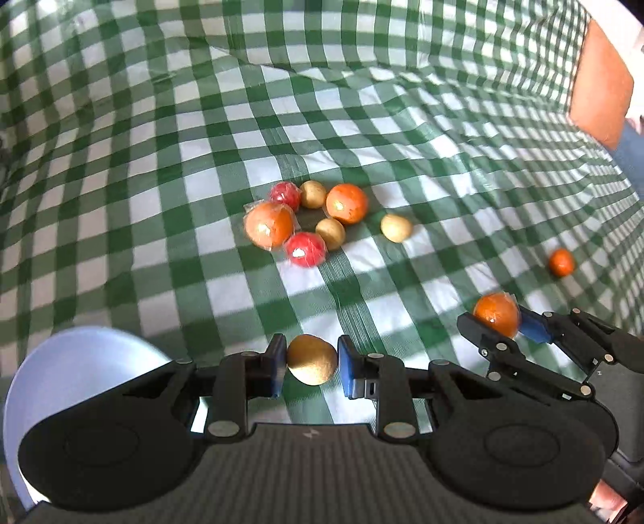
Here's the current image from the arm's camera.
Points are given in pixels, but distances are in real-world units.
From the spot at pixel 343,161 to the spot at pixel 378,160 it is 4.2 cm.
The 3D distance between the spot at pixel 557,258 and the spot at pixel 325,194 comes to 30.4 cm.
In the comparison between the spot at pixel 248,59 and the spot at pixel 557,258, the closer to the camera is the spot at pixel 557,258.
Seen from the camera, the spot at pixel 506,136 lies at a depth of 41.6 cm.
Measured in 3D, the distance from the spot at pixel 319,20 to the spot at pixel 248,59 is 13.0 cm.
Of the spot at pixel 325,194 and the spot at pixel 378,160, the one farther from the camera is the spot at pixel 378,160.
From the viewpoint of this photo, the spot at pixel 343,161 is 30.3 cm away.
